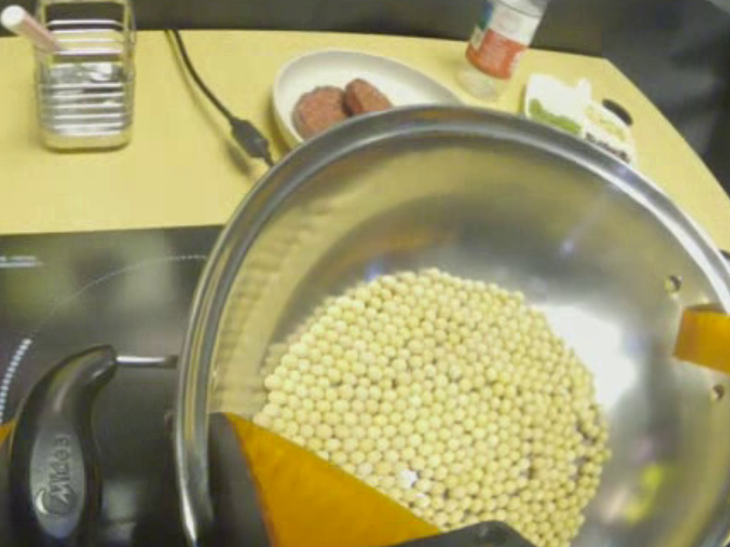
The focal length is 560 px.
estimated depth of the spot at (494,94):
529 mm.
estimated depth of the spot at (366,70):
455 mm.
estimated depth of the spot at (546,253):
280 mm.
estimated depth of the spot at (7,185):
293 mm.
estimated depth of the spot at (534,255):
280 mm.
